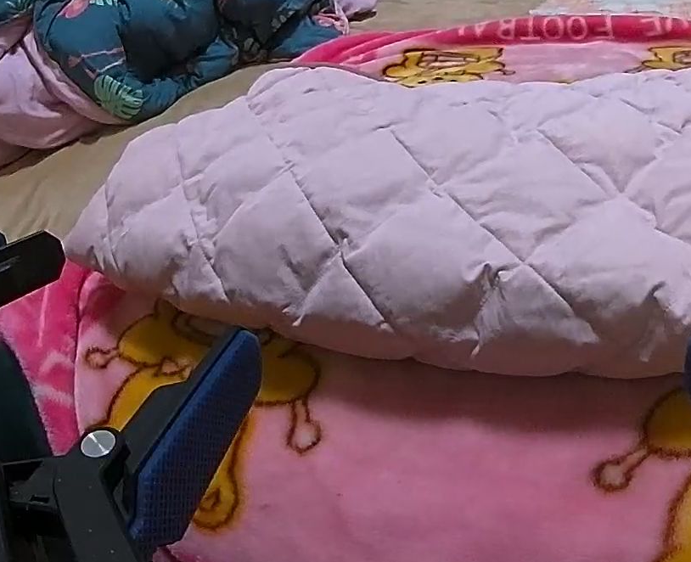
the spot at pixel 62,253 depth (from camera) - 18.0 cm
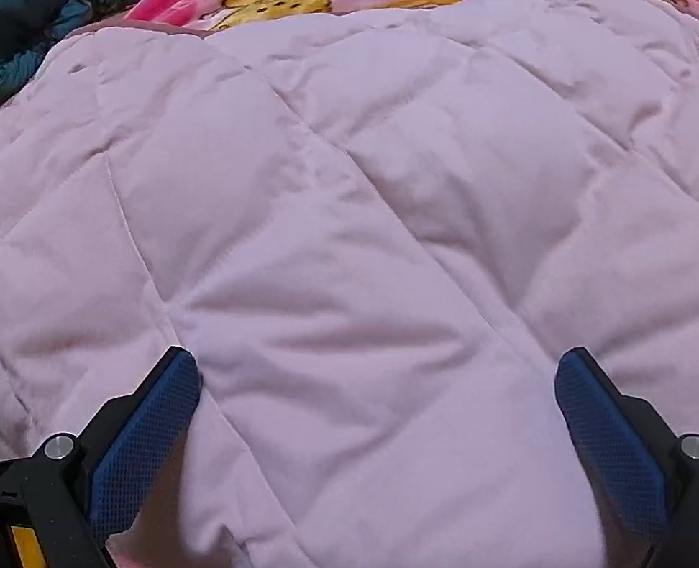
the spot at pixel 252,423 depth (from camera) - 9.9 cm
